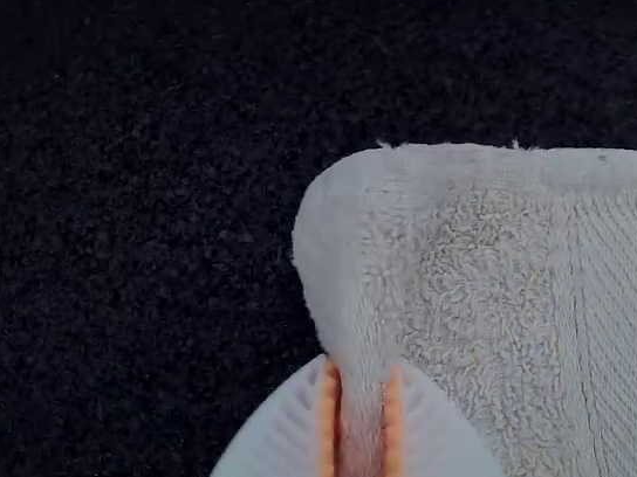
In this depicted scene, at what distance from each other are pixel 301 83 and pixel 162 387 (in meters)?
0.07

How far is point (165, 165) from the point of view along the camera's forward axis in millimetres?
125

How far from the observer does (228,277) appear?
11.8 centimetres

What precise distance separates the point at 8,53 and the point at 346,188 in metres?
0.09

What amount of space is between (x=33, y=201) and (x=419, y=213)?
81mm

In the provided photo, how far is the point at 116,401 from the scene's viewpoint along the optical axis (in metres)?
0.11

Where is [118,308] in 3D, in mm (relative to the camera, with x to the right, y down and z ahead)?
(-38, 13, 117)

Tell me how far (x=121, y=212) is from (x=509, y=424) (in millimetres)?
86

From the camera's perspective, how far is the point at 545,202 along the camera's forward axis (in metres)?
0.13

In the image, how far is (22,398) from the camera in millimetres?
112

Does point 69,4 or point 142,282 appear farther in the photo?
point 69,4

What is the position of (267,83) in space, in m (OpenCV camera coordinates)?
(-0.011, -0.032, 0.130)

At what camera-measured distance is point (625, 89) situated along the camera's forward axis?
128 mm

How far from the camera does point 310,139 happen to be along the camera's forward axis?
126 millimetres

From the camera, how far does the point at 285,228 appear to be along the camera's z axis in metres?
0.12

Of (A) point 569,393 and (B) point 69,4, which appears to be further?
(B) point 69,4

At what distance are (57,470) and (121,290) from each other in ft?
0.13

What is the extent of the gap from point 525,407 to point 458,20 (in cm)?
8.4

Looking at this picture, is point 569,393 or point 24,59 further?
point 24,59

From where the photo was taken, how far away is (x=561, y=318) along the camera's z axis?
0.12 metres

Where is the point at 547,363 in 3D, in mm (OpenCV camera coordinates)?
(44, 24, 118)
